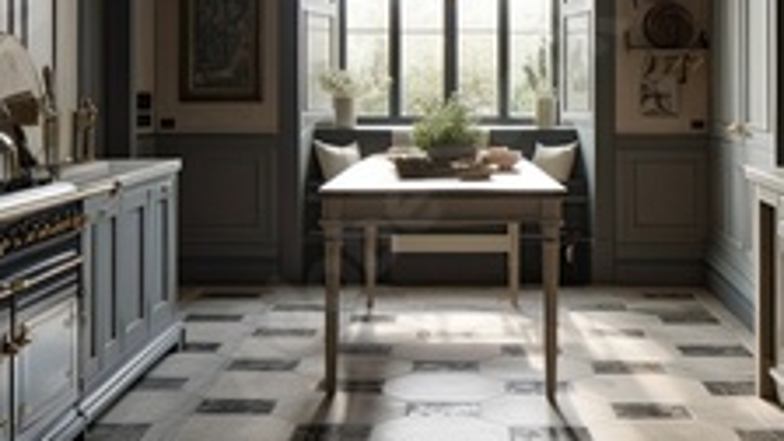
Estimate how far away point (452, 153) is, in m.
5.338
